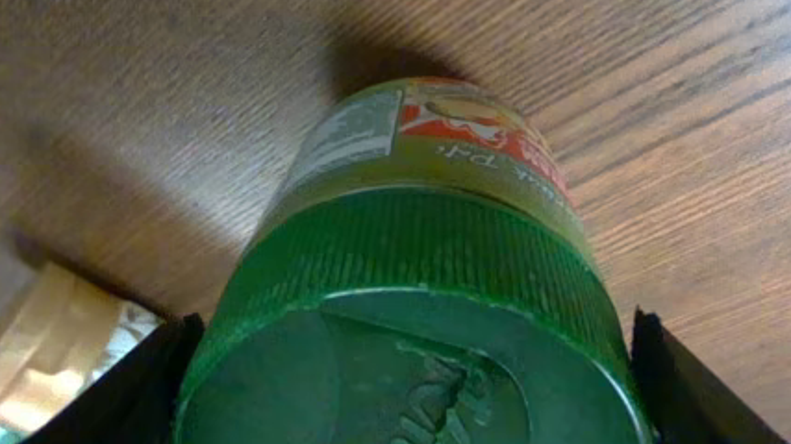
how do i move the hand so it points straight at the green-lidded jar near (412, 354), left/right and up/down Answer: right 0.1 inches, up 0.4 inches
